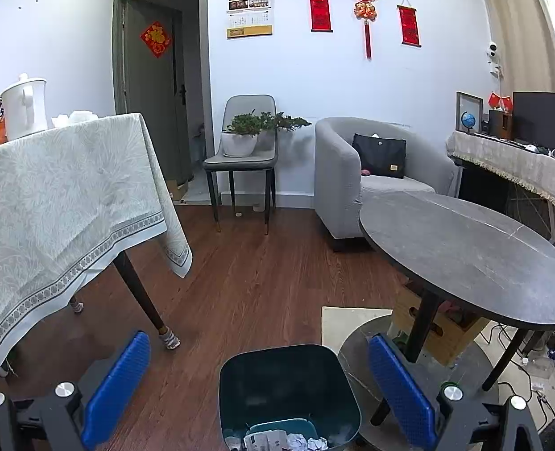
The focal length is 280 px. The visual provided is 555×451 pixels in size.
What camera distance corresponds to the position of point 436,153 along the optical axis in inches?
50.69

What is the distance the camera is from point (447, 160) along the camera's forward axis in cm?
122.6

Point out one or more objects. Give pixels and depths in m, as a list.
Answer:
- dark teal square plastic bin [289,407]: 0.555 m

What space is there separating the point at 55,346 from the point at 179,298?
1.889 ft

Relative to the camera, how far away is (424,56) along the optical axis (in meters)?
1.453

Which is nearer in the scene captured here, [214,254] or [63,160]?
[63,160]

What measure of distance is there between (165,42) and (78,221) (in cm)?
265.2

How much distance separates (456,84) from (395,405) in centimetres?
218.7

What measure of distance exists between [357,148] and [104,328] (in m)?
1.574

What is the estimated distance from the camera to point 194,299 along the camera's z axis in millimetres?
1047

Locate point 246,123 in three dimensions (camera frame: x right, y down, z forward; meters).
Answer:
(-0.166, -0.568, 1.447)

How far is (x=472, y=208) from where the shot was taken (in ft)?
1.797

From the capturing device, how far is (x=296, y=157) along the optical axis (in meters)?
1.894

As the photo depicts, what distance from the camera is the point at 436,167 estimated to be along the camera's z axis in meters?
1.282

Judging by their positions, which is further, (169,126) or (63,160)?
(169,126)

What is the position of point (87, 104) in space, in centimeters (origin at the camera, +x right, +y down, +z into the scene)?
(-139.0, -97.1, 155.6)

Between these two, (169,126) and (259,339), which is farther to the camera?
(169,126)

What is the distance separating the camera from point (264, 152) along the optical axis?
1704 millimetres
